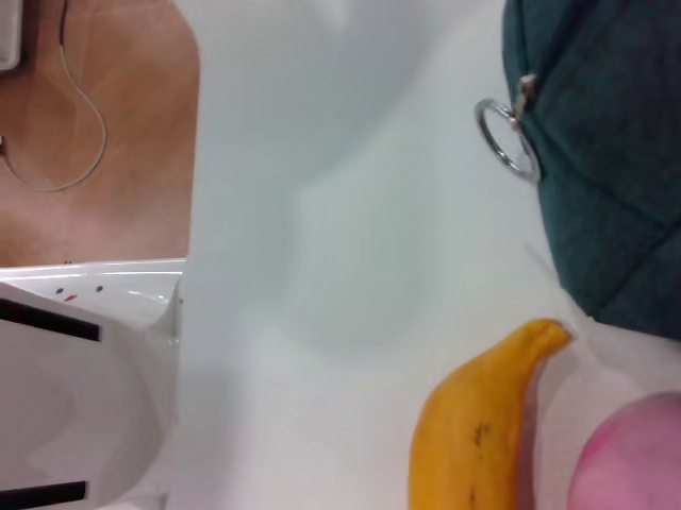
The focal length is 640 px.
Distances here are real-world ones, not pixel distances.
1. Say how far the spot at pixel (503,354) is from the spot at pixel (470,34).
14.5 cm
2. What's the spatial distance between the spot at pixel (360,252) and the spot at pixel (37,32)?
128.8 cm
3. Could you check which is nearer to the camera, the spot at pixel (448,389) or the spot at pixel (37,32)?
the spot at pixel (448,389)
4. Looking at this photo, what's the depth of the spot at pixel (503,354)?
22.0 cm
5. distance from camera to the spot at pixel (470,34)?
28.3 cm
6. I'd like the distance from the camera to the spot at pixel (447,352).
24.8 cm
